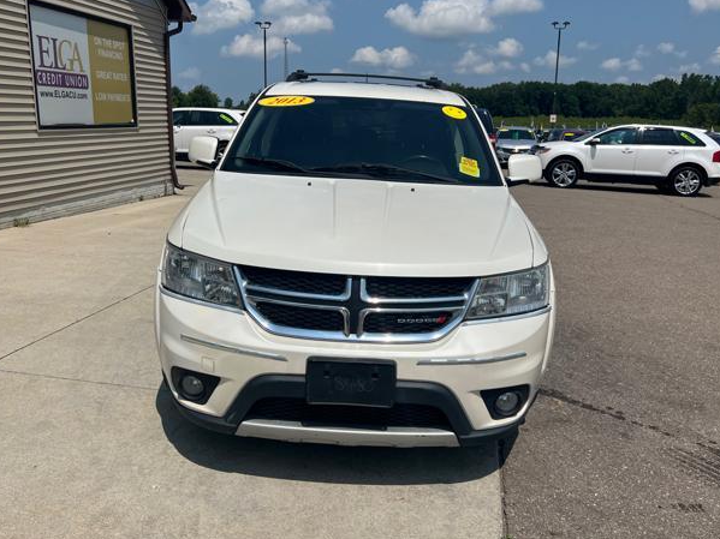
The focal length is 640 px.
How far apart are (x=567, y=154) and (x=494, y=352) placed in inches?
600

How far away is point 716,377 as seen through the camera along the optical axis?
4.19 metres

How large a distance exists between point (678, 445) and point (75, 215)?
8.58 metres

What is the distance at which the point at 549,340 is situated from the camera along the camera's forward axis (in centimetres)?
279

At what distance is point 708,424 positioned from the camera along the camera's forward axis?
11.6 ft

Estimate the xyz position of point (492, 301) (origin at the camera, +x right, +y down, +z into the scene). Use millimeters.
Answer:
(536, 132, 2615)

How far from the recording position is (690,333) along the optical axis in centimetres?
510

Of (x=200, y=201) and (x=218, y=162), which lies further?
(x=218, y=162)

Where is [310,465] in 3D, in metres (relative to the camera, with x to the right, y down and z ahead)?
(-0.22, 0.89, 2.93)

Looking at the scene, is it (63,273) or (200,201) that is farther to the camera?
(63,273)

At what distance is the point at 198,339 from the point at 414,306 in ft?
2.83

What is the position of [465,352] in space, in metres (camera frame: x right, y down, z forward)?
(0.41, 0.32, 2.51)

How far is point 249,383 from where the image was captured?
8.21 feet

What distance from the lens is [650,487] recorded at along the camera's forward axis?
2.89 meters

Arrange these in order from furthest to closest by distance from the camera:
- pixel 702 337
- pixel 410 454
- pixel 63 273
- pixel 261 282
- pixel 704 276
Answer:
pixel 704 276, pixel 63 273, pixel 702 337, pixel 410 454, pixel 261 282

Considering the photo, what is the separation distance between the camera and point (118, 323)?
4.65 meters

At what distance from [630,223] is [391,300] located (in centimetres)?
956

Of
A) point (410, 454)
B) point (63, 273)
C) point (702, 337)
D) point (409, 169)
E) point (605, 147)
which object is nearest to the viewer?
point (410, 454)

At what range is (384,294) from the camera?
2512 mm

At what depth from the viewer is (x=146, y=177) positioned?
11.5 m

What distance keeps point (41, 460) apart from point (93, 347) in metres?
1.38

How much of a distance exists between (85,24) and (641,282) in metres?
8.38
